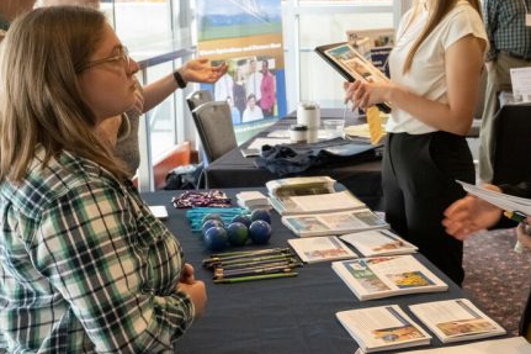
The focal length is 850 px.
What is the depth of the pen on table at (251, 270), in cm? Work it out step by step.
Edges: (213, 275), (298, 268)
Actual size ≈ 20.9 cm
Size in the image = √((298 - 213)² + (275 - 268)²) = 85 px
Depth = focal length × actual size / size in the image = 850 × 20.9 / 85 = 209.0 cm
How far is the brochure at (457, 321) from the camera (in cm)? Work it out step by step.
Edges: (408, 307), (505, 333)
Actual size ≈ 20.4 cm
Size in the image = √((505 - 408)² + (333 - 307)²) = 100 px
Depth = focal length × actual size / size in the image = 850 × 20.4 / 100 = 173.4 cm
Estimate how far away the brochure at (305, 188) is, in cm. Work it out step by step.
Edges: (267, 189), (336, 183)
Actual size ≈ 23.3 cm
Size in the image = √((336 - 267)² + (189 - 183)²) = 69 px
Depth = focal length × actual size / size in the image = 850 × 23.3 / 69 = 287.0 cm
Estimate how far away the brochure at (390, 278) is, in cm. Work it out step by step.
Edges: (332, 263), (448, 288)
Actual size ≈ 27.8 cm
Size in the image = √((448 - 332)² + (288 - 263)²) = 119 px
Depth = focal length × actual size / size in the image = 850 × 27.8 / 119 = 198.6 cm
